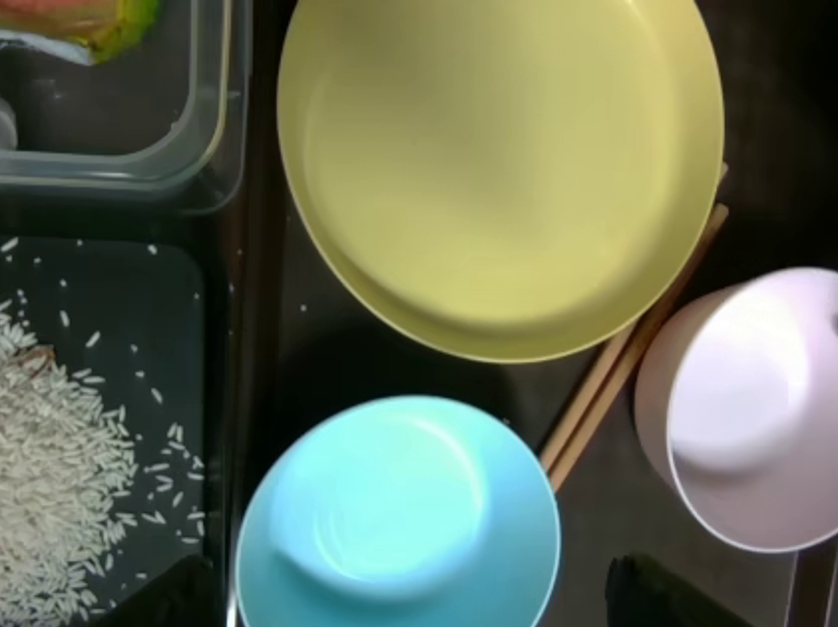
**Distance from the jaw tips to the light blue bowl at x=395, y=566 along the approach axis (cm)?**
14.0cm

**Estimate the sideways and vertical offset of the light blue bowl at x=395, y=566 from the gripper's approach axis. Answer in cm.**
left by 0.6cm / down by 13.0cm

